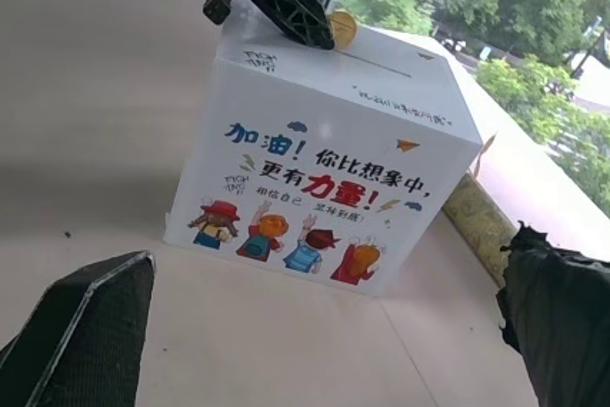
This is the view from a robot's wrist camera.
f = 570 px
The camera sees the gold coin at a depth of thirty-seven centimetres.
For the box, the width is sixteen centimetres.
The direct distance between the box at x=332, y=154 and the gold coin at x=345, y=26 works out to ten centimetres.
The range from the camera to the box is thirty-four centimetres.
